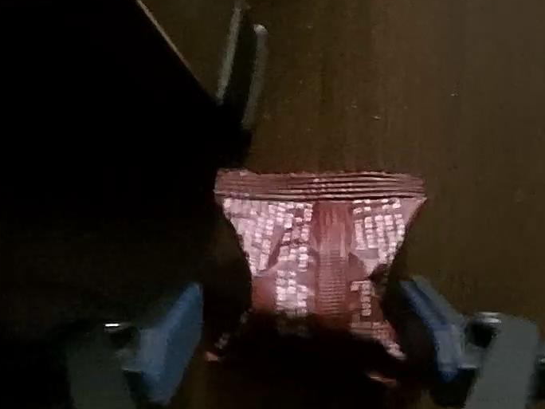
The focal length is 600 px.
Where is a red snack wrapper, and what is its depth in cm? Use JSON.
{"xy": [322, 238], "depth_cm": 13.4}
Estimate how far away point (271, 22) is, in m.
0.179
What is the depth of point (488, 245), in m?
0.162
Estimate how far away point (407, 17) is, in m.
0.176
